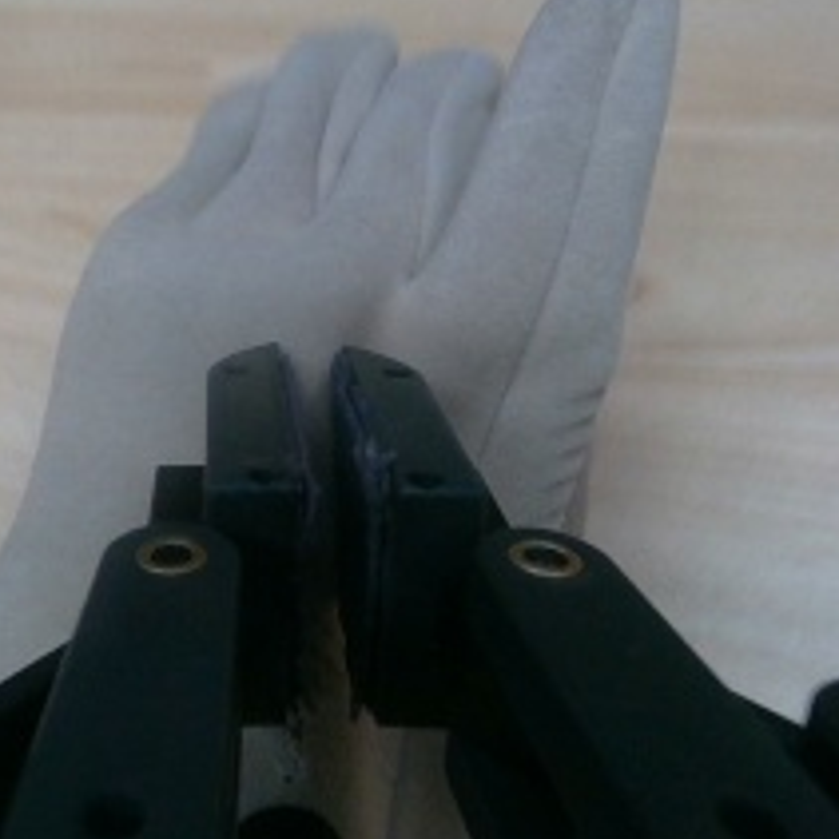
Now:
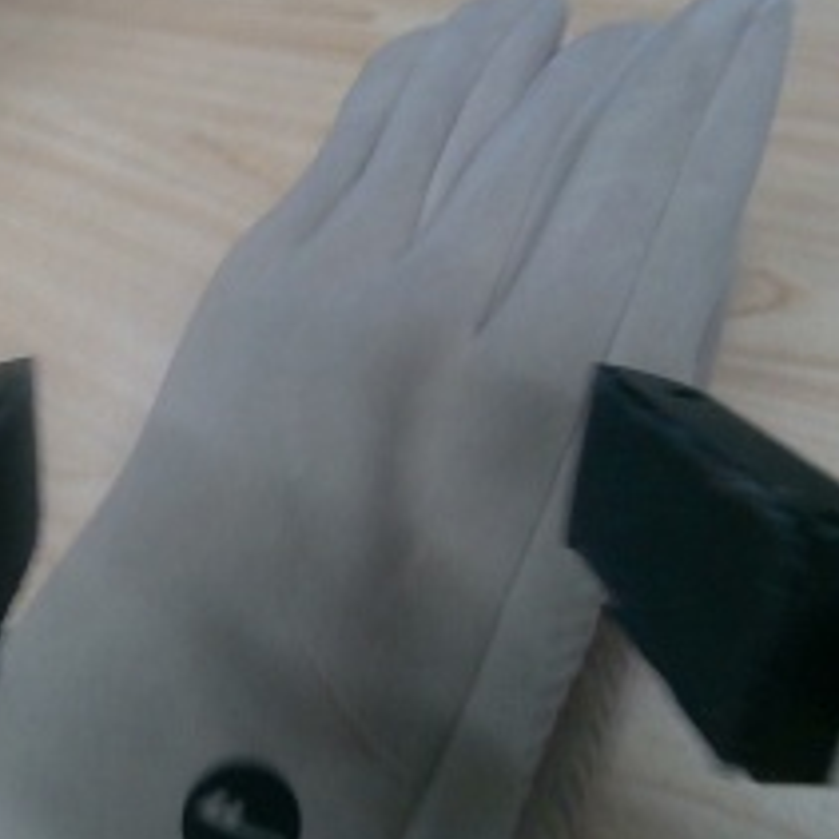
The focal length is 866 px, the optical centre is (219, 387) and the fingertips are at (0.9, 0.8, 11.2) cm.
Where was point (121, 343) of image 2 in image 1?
[14, 442]
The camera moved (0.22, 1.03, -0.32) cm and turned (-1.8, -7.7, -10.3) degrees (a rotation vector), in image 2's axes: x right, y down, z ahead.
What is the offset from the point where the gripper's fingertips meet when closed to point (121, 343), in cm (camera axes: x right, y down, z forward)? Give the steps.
In image 1: (14, 442)
Lens distortion: small
With the camera's turn undone = (14, 442) rotated by (1.8, 7.7, 10.3) degrees = (129, 388)
Disparity in y = 388 - 343 = 45 px
Pixels from centre = 388 - 387 = 1 px
Depth = (focal length * move down - pixels from centre * move ahead) / disparity = (866 * 1.03 - 1 * (-0.32)) / 45 = (891.98 - (-0.32)) / 45 = 892.3 / 45 = 19.8 cm
Right of the camera = (x - centre x) * depth / focal length = (121 - 219) * 19.8 / 866 = -2.2 cm
Down from the camera = (y - centre y) * depth / focal length = (343 - 387) * 19.8 / 866 = -1.0 cm
Offset = (right, down, depth) - fingertips = (-2.2, -1.0, 19.8) - (0.9, 0.8, 11.2) = (-3.1, -1.8, 8.6) cm
Between the fingers? no
